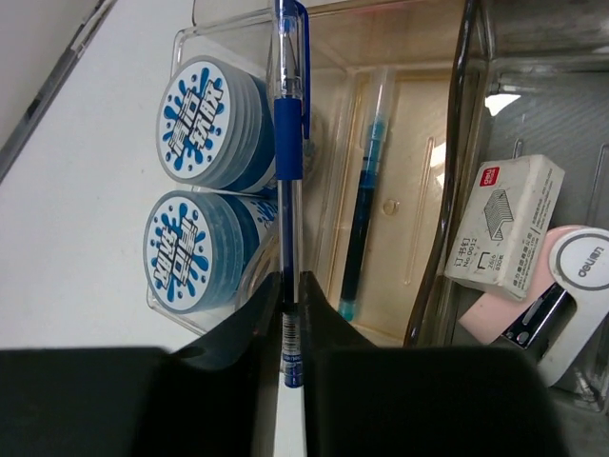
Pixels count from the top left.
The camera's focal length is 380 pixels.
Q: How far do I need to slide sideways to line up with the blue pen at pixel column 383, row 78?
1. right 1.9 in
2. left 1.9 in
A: 1
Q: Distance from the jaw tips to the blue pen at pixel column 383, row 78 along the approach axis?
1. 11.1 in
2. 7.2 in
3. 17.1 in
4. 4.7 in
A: 4
